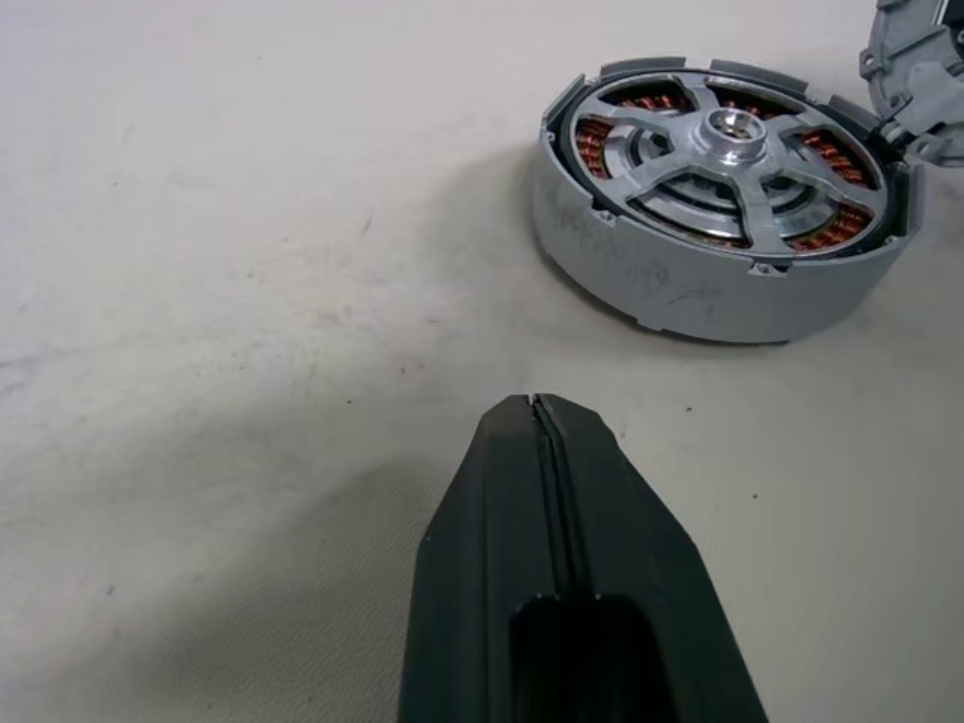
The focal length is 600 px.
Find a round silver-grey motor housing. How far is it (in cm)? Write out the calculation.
Pixel: (728, 207)
Endpoints: (534, 170), (912, 233)
Size in the image = sqrt((912 - 534)^2 + (233 - 170)^2) = 383 px
Physical size: about 8.7 cm
Distance = focal length * physical size / size in the image = 600 * 8.7 / 383 = 13.6 cm
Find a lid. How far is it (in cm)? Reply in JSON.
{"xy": [912, 64], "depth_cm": 14.0}
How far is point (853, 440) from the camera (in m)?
0.121
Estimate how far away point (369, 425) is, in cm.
11.8
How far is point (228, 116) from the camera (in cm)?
19.0
